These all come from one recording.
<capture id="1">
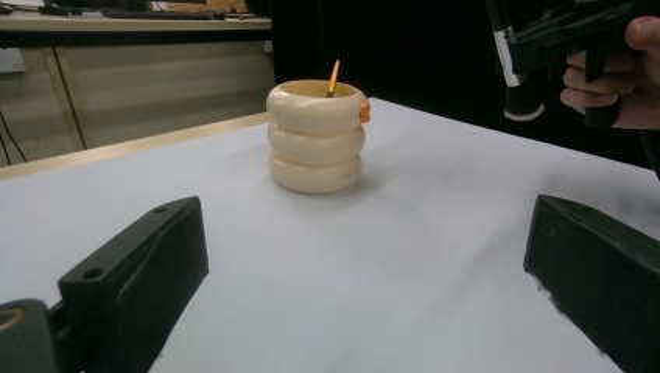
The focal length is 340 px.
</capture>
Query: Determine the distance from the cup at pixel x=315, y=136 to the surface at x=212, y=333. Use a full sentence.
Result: The segment joining the cup at pixel x=315, y=136 and the surface at x=212, y=333 has a length of 7.4 in.
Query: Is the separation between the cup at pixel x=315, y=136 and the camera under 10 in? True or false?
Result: false
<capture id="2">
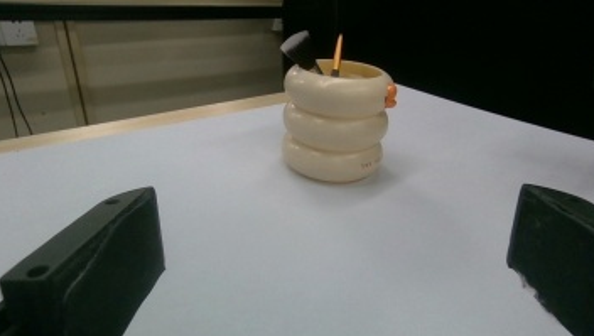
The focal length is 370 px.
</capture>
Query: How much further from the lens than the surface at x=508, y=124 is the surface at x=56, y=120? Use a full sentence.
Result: Behind the surface at x=508, y=124, at a greater camera distance, sits the surface at x=56, y=120, by 31.0 in.
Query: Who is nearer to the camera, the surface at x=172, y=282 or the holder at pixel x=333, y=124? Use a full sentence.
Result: Between the surface at x=172, y=282 and the holder at pixel x=333, y=124, the lens is nearest to the surface at x=172, y=282.
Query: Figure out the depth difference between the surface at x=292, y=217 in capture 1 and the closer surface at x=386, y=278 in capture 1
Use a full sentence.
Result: The range offset of the surface at x=292, y=217 in capture 1 beyond the surface at x=386, y=278 in capture 1 is 2.4 in.
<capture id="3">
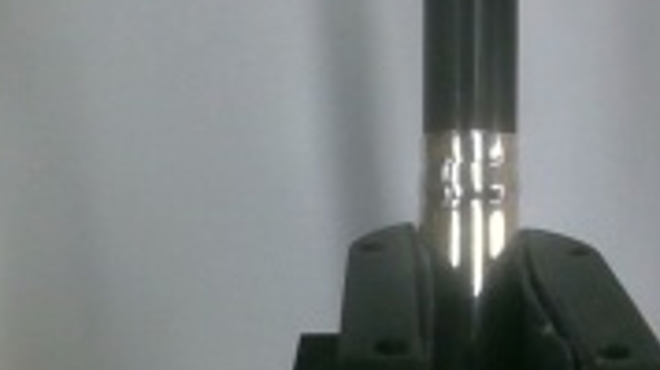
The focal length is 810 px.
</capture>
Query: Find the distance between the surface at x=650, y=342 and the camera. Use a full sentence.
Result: Relative to the camera, the surface at x=650, y=342 sits at a depth of 2.7 in.
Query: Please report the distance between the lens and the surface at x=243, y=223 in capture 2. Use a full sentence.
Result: The surface at x=243, y=223 in capture 2 is at a depth of 11.2 in.
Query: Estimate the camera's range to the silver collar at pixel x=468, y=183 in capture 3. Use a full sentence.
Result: The silver collar at pixel x=468, y=183 in capture 3 sits 3.3 in from the camera.
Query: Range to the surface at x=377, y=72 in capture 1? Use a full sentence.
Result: The surface at x=377, y=72 in capture 1 appears at a camera distance of 48.8 in.
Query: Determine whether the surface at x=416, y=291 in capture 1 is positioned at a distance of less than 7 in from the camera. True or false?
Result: false
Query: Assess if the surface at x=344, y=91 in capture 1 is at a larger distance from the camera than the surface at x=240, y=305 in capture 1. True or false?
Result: true
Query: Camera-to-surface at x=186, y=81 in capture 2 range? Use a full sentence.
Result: The camera depth at the surface at x=186, y=81 in capture 2 is 64.3 in.
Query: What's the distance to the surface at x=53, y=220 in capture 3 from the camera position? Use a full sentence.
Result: The surface at x=53, y=220 in capture 3 appears at a camera distance of 7.2 in.
